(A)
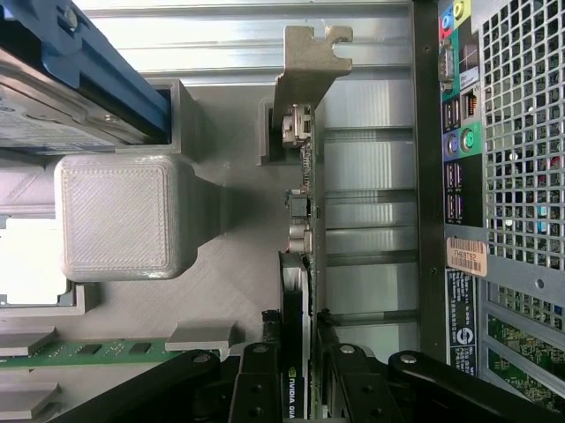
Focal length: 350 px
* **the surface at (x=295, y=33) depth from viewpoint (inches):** 3.7
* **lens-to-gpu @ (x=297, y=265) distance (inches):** 5.7
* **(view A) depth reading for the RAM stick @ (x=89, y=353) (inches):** 7.8
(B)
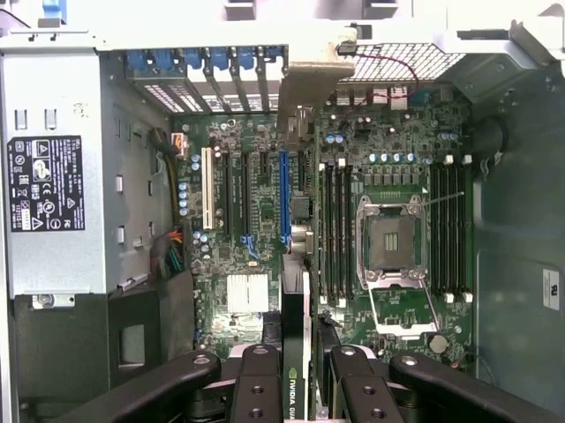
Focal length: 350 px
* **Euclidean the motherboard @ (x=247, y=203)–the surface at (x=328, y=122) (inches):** 4.9
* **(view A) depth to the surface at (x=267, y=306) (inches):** 8.7
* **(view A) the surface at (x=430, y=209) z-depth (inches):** 8.2
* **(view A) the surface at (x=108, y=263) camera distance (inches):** 2.9
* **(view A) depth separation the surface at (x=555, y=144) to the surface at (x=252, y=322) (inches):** 3.7
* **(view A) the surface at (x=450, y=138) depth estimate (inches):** 7.8
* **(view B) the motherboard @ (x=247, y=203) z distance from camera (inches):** 14.8
